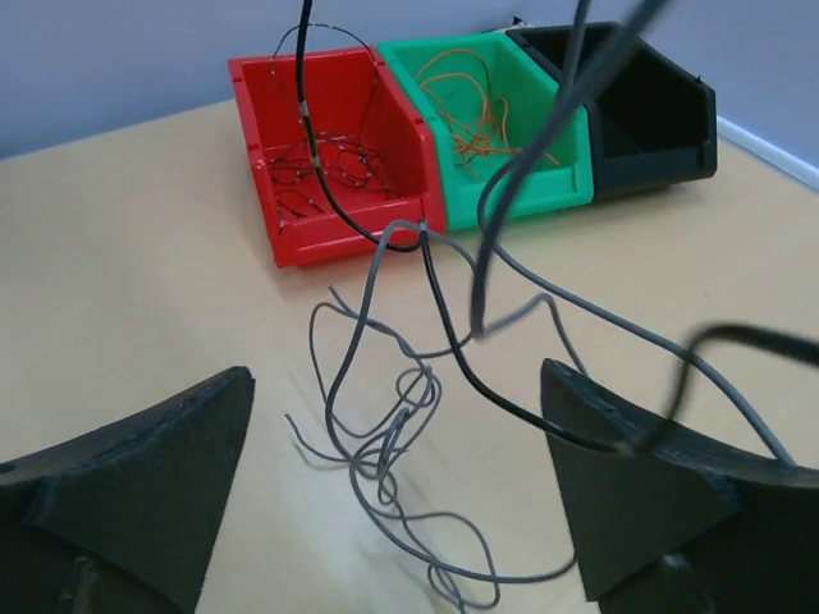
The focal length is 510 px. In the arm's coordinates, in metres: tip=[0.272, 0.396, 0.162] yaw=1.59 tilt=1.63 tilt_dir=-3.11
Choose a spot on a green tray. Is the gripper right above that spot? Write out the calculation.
Green tray: pixel (553, 188)
Going straight down, the gripper lands at: (389, 539)
Error right in the picture ≈ 0.114 m
Error up in the picture ≈ 0.234 m
Picture right, in the arm's axes = (cos(yaw), sin(yaw)) = (cos(1.59), sin(1.59)) = (-0.019, 1.000)
Picture up, in the arm's axes = (-sin(yaw), cos(yaw)) = (-1.000, -0.019)
Move = error right · picture right + error up · picture up = 0.114 · (-0.019, 1.000) + 0.234 · (-1.000, -0.019) = (-0.236, 0.110) m
Target = tip + move = (0.272, 0.396) + (-0.236, 0.110) = (0.036, 0.506) m
Distance to move = √((-0.236)² + 0.110²) = 0.260 m
Lined up (within 0.02 m)? 0.260 ≥ 0.02, so no
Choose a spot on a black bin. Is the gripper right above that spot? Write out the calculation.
Black bin: pixel (653, 122)
Going straight down, the gripper lands at: (389, 539)
Error right in the picture ≈ 0.226 m
Error up in the picture ≈ 0.344 m
Picture right, in the arm's axes = (cos(yaw), sin(yaw)) = (cos(1.59), sin(1.59)) = (-0.019, 1.000)
Picture up, in the arm's axes = (-sin(yaw), cos(yaw)) = (-1.000, -0.019)
Move = error right · picture right + error up · picture up = 0.226 · (-0.019, 1.000) + 0.344 · (-1.000, -0.019) = (-0.348, 0.219) m
Target = tip + move = (0.272, 0.396) + (-0.348, 0.219) = (-0.076, 0.615) m
Distance to move = √((-0.348)² + 0.219²) = 0.411 m
Lined up (within 0.02 m)? 0.411 ≥ 0.02, so no
